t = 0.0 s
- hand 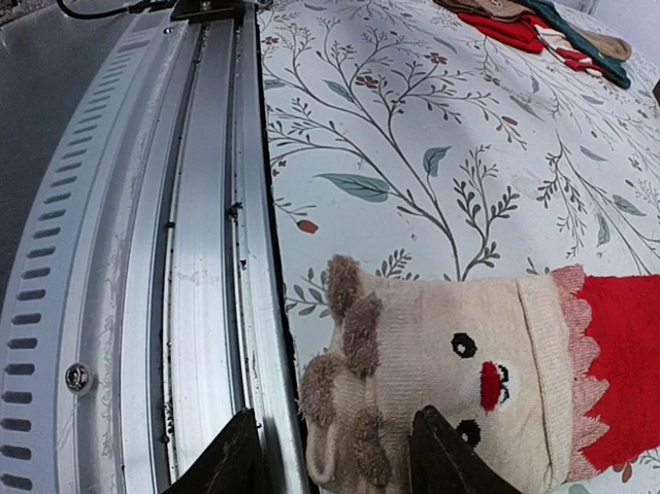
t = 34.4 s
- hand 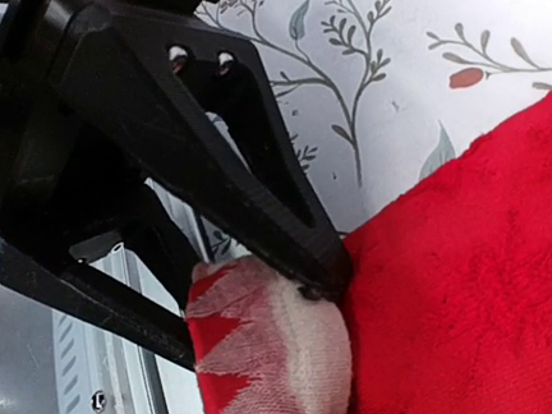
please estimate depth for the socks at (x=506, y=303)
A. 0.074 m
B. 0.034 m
A.
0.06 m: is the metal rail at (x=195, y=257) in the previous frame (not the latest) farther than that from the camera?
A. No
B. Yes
B.
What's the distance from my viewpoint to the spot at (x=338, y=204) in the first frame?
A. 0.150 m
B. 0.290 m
A.
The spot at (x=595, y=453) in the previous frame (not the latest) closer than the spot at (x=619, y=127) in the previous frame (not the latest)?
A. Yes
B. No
A.
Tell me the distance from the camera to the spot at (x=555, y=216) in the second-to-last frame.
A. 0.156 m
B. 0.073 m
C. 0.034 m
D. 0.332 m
A.
